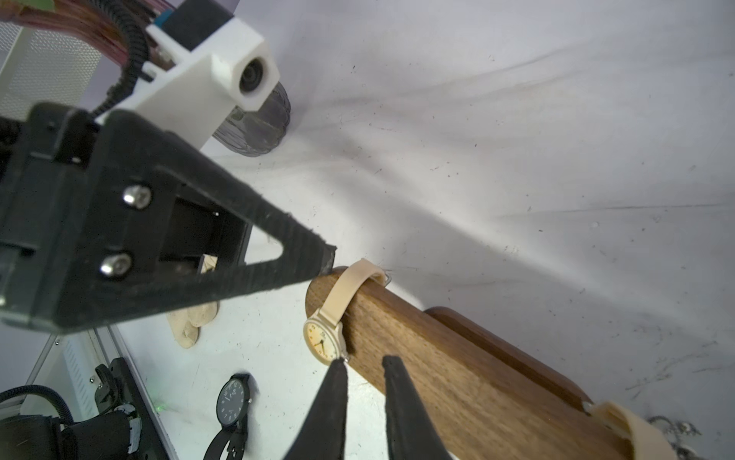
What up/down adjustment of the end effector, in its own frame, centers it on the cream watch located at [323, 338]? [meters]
down by 0.040 meters
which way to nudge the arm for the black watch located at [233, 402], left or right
left
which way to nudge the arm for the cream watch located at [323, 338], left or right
left
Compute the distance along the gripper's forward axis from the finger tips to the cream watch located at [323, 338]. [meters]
roughly 0.049 meters
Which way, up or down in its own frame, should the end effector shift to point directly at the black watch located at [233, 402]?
down
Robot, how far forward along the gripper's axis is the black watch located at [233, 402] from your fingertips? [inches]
roughly 4.1 inches
